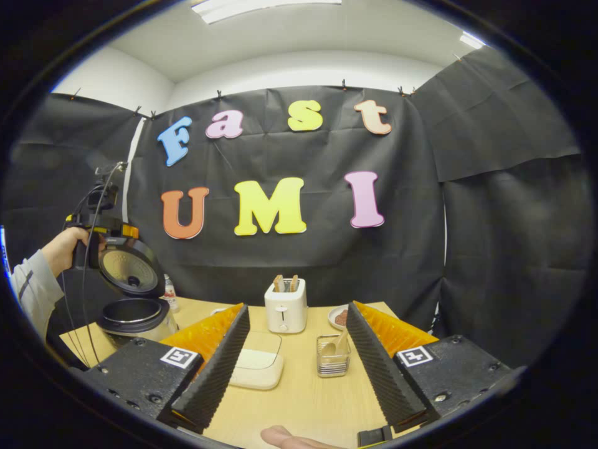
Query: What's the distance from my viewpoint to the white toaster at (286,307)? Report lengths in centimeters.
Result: Roughly 56.3 cm.
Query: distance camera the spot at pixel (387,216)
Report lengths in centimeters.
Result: It's 92.1 cm away.
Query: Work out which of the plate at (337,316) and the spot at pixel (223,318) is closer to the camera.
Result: Closer: the spot at pixel (223,318)
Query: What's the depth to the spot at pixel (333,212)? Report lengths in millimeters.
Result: The spot at pixel (333,212) sits about 951 mm away.
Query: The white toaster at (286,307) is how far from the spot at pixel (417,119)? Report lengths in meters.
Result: Close to 1.412 m.
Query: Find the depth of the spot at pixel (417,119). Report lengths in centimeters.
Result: The depth is 96.5 cm.
